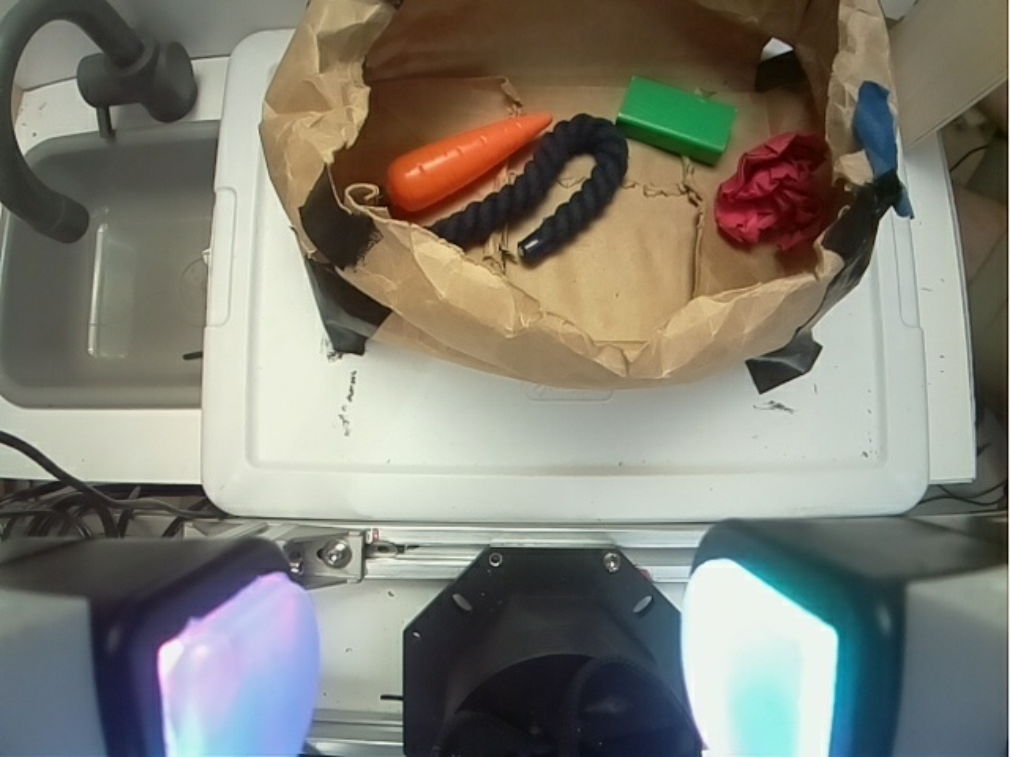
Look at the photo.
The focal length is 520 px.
The green block at [671, 119] is not as close as the orange carrot to which side edge of the photo, left or right?
left
If sunlight bounced off a mirror at the green block at [671, 119] and landed on the orange carrot, which way in the frame would the reflected light travel, right or left?
left
